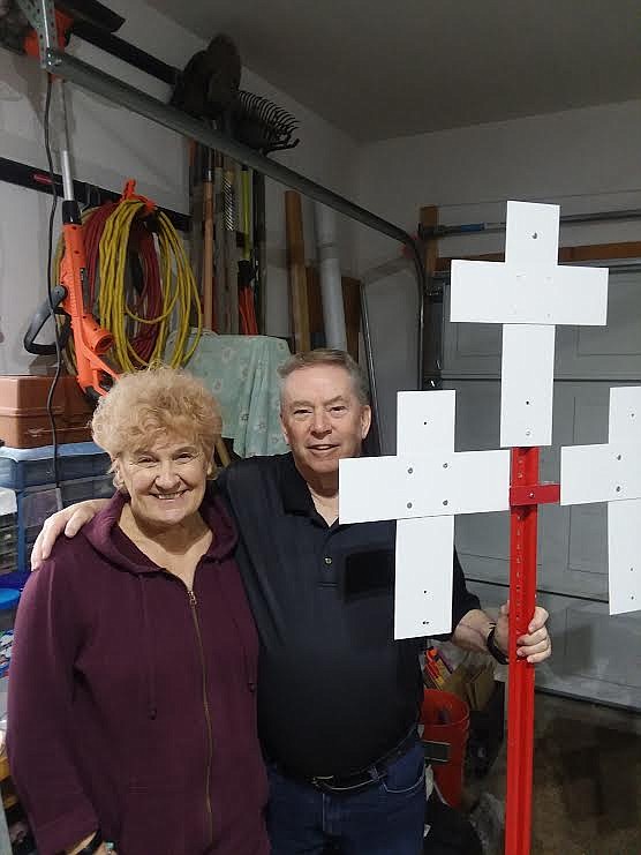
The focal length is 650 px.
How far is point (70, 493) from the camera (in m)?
1.604
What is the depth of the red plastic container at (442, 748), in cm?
218.4
